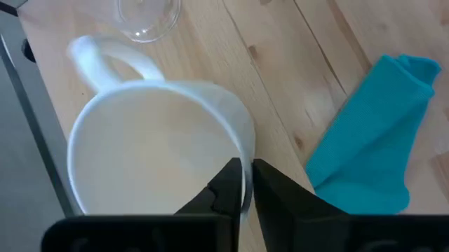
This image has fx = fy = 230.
how far forward along the approach axis is the teal cloth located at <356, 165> relative to the finger tips
(Unit: m) Answer in JSON.
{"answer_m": 0.159}
Move the end effector until it points at the handle located at <97, 79> — how far in each direction, sideways and vertical? (Unit: m) Answer in JSON. Count left and up as positive.
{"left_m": 0.072, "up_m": 0.040}
Along the direction of approach, how far does the handle located at <97, 79> lie ahead of the tips? (Unit: m) Answer in JSON.
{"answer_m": 0.013}
What's the approach-axis offset to the mug from the fingertips? (Unit: m) Answer in JSON.
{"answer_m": 0.028}
Move the jaws to point at the mug: how far each way? (Unit: m) Answer in JSON. Use signs: + is left and up.
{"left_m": 0.048, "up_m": 0.009}
